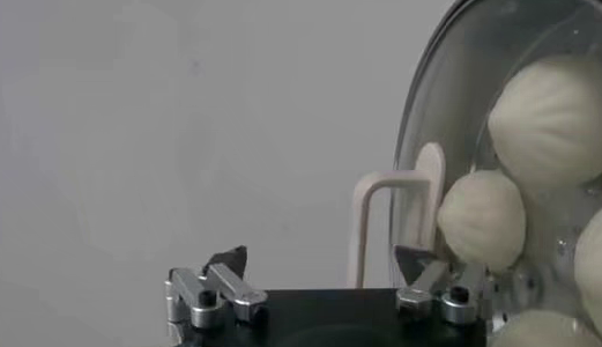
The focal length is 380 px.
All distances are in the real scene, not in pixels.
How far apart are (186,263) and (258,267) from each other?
4.14 inches

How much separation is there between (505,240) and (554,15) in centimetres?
14.7

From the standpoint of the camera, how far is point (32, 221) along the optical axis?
557 mm

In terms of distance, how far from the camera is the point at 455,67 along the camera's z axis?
28.4 centimetres

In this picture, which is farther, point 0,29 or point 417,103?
point 0,29

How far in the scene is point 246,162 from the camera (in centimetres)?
54.5

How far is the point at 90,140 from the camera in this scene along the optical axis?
544mm

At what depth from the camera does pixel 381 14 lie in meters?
0.518

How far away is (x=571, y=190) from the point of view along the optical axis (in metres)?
0.233

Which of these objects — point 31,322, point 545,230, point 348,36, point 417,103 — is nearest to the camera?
point 545,230

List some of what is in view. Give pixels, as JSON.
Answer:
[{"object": "handle", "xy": [361, 221]}]

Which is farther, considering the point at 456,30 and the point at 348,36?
the point at 348,36

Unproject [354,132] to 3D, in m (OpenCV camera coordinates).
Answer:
(0.076, -0.058, 0.544)

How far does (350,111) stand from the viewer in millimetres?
540

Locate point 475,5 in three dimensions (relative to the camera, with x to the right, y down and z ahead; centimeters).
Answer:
(10.9, -10.5, 23.6)

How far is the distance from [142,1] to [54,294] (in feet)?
1.469

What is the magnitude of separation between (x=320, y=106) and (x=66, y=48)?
0.371 metres

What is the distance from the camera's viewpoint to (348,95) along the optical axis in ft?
1.761
